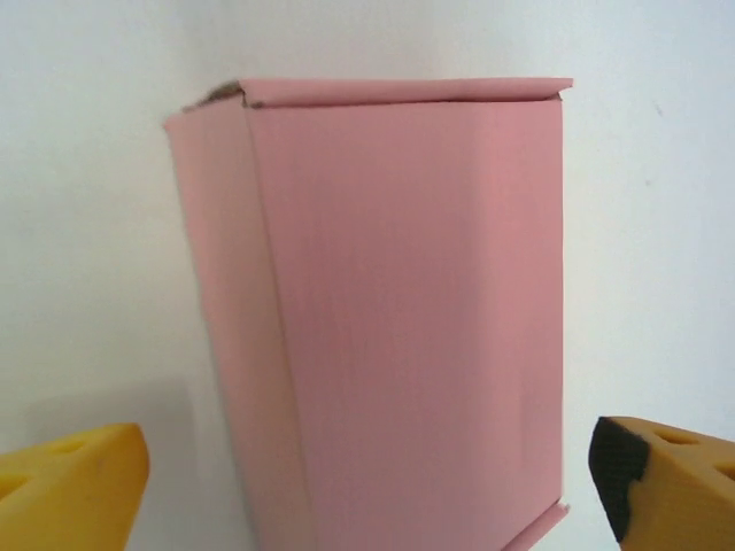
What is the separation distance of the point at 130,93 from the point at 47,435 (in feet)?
0.255

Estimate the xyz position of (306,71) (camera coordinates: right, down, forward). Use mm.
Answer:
(-17, -54, 119)

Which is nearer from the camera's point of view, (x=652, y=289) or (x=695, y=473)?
(x=695, y=473)

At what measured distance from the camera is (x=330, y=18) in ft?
0.398

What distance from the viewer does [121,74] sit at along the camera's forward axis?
0.313 ft

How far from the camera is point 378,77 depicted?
134 millimetres

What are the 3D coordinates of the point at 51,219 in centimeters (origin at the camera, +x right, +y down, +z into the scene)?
(-6.6, -1.1, 9.2)

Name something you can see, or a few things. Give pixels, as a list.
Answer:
- paper box (391,323)

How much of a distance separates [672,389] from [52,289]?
1.200 ft

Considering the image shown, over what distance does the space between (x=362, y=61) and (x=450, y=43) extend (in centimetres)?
3.7

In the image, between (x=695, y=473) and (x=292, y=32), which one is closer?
(x=695, y=473)

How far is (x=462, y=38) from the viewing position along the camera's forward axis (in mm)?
150

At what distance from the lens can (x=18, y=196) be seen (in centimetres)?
8.9

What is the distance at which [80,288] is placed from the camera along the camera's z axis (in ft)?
0.320

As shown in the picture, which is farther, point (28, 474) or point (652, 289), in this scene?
point (652, 289)

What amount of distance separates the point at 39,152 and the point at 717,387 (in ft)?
1.540

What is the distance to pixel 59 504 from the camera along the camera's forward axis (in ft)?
0.228

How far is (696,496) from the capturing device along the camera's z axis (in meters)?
0.067
